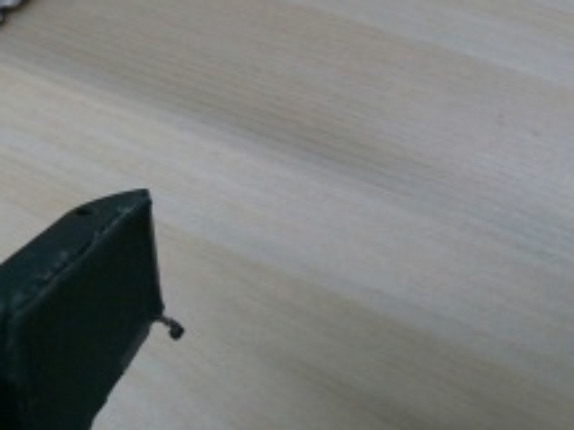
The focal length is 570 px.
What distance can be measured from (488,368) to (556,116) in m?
0.07

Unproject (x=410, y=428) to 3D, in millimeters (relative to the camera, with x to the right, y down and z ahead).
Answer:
(28, 48, 129)

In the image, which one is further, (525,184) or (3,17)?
(3,17)

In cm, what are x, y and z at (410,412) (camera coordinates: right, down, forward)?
(2.8, 4.5, 13.0)

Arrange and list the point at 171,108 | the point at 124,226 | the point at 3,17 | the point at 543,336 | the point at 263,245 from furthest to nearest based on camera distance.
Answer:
the point at 3,17 > the point at 171,108 > the point at 263,245 > the point at 543,336 > the point at 124,226

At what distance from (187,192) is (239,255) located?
2.4 centimetres

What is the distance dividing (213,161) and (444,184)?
0.06m

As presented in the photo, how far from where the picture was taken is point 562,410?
4.89 inches

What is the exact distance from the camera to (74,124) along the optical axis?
17.6 centimetres

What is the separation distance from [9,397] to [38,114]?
13.3 cm

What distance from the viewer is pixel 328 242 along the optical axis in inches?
5.85

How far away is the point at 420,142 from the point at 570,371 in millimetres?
69

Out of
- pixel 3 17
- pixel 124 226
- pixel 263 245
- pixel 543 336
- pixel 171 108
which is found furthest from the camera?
pixel 3 17

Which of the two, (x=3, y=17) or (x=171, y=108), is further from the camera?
(x=3, y=17)

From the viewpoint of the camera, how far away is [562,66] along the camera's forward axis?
15.6 centimetres

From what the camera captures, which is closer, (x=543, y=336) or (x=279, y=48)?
(x=543, y=336)

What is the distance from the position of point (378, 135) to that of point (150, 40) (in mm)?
80

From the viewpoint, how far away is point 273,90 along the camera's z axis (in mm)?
169

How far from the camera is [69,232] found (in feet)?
0.27

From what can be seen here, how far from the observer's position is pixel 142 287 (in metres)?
0.09

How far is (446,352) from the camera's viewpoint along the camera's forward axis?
0.13m

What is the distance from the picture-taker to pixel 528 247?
139 millimetres

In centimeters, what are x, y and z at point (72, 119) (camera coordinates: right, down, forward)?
(-6.3, -2.9, 17.7)
